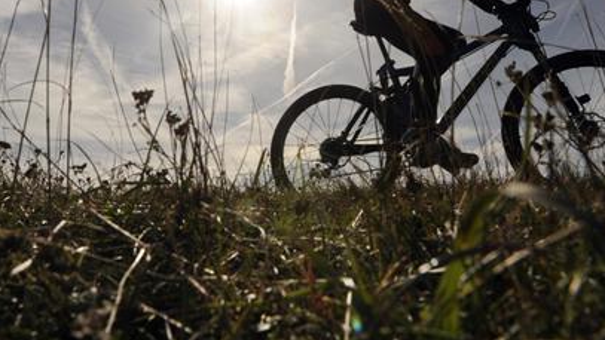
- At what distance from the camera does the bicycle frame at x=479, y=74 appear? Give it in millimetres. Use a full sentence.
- The z-distance from the camera to the bicycle frame at x=479, y=74 is 2772 millimetres.
